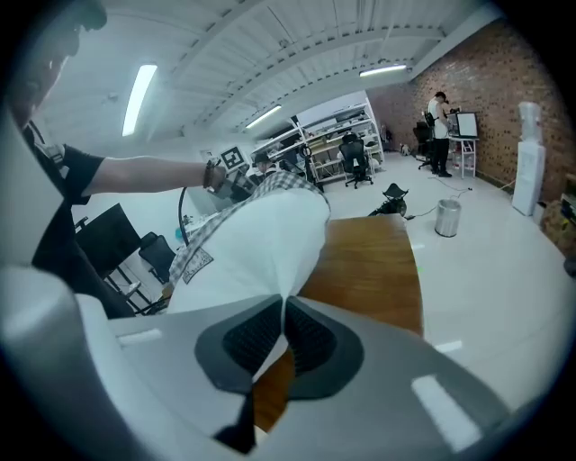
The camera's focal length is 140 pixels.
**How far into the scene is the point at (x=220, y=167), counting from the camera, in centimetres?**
about 35.2 centimetres

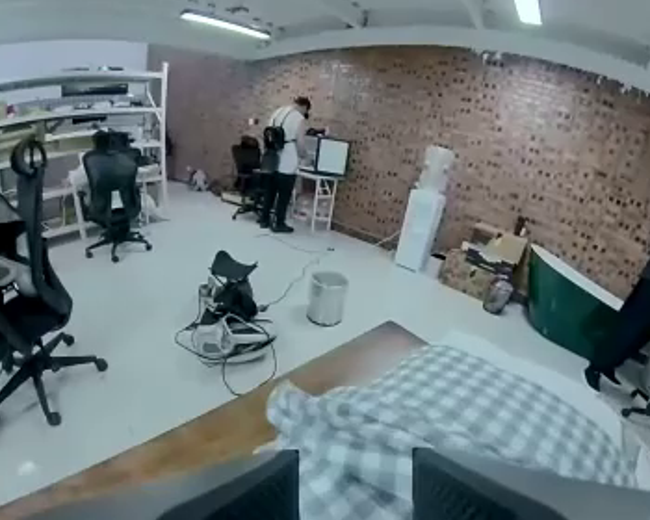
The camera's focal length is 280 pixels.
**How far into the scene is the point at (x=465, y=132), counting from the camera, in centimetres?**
about 253.4 centimetres

